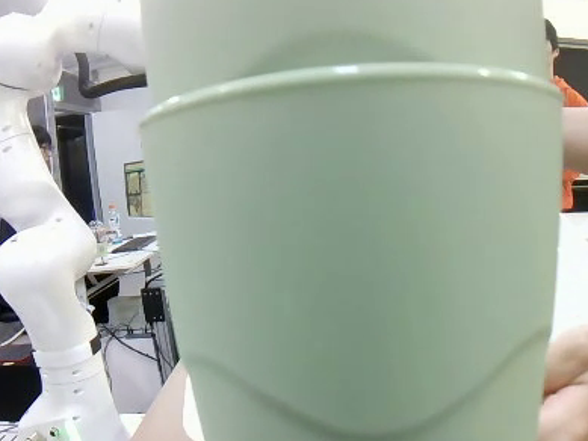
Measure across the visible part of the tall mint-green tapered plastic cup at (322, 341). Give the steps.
True size ≈ 5.5 cm
Endpoints: (180, 341), (546, 341)
Apparent size = 546 − 180 = 366 px
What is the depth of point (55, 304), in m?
0.915
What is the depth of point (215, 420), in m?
0.082
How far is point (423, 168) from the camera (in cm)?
6.1
